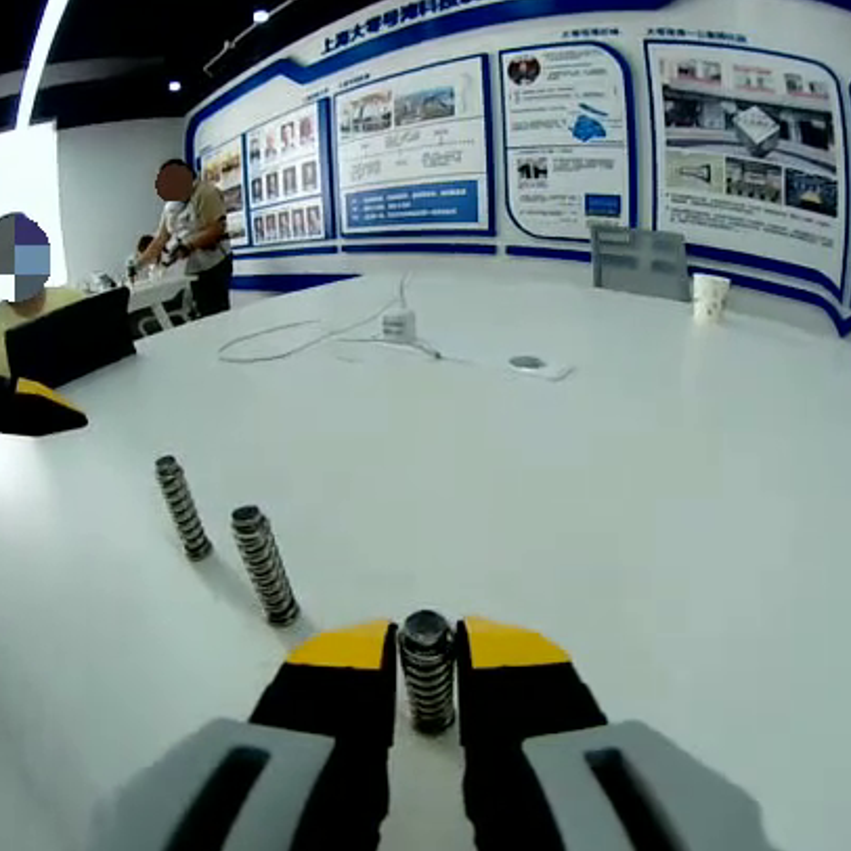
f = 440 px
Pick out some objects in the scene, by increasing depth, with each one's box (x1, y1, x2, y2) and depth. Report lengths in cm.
1. black laptop: [4, 287, 136, 388]; 48.9 cm
2. white power adapter: [381, 308, 417, 344]; 52.1 cm
3. paper cup: [692, 275, 729, 323]; 62.9 cm
4. grey office chair: [591, 224, 690, 302]; 159.4 cm
5. blue white wall poster: [499, 44, 633, 241]; 168.3 cm
6. grey office chair: [128, 308, 163, 342]; 188.4 cm
7. grey office chair: [161, 285, 197, 325]; 209.3 cm
8. blue white wall poster: [333, 57, 490, 235]; 231.3 cm
9. blue white wall poster: [245, 103, 327, 245]; 288.2 cm
10. blue white wall poster: [199, 138, 247, 247]; 337.4 cm

